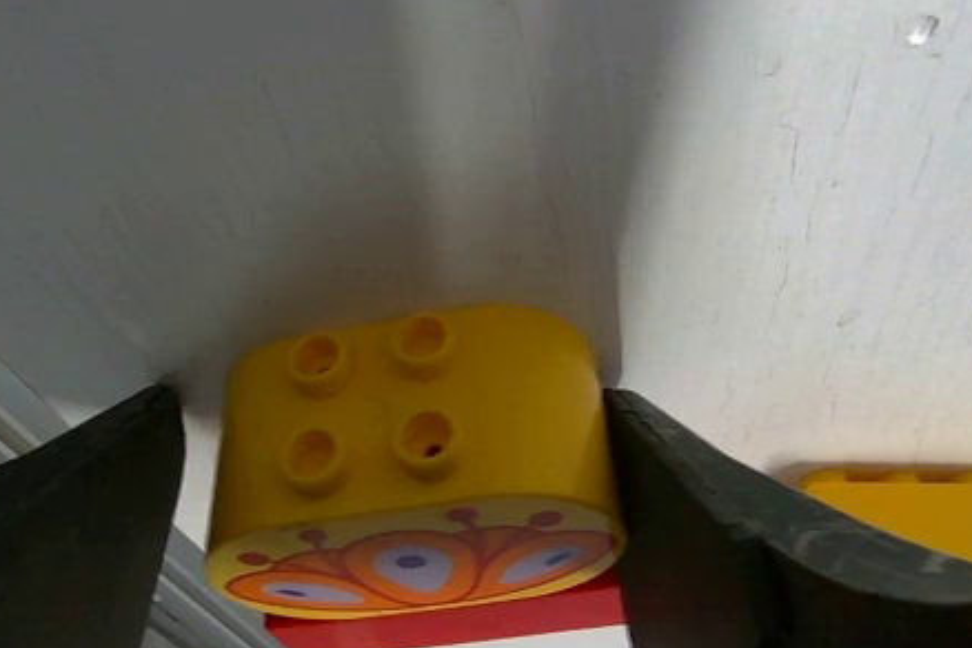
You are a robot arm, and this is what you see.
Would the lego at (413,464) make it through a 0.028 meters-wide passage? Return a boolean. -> False
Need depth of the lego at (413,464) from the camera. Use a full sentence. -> The distance from the camera to the lego at (413,464) is 0.111 meters.
